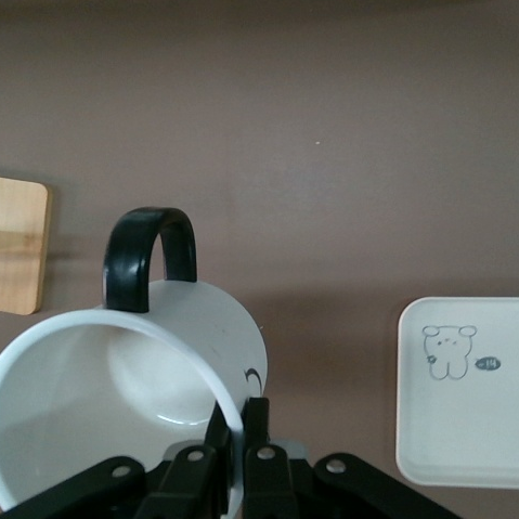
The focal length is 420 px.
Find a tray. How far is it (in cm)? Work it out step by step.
Location: (505, 378)
Endpoints: (504, 298), (504, 487)
Span in the image = 487 - 298 = 189 px
Physical span ≈ 21.8 cm
Distance from the camera = focal length * physical span / span in the image = 420 * 21.8 / 189 = 48.4 cm
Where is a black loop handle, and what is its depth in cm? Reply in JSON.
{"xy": [139, 226], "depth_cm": 14.6}
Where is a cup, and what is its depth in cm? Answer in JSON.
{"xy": [125, 377], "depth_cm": 21.0}
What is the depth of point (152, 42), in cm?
47.6
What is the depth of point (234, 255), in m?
0.486
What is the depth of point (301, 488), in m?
0.109
